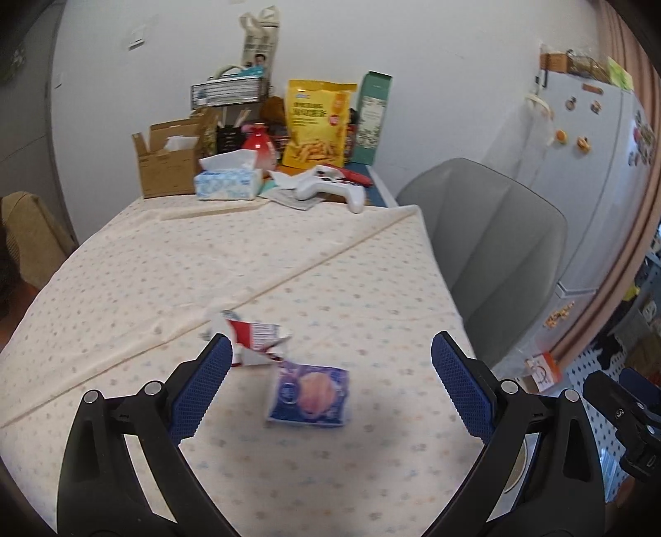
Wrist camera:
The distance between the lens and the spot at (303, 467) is 0.160m.
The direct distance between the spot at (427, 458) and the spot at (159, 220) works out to 0.560m.
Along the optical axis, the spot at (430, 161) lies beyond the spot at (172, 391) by 0.881m.
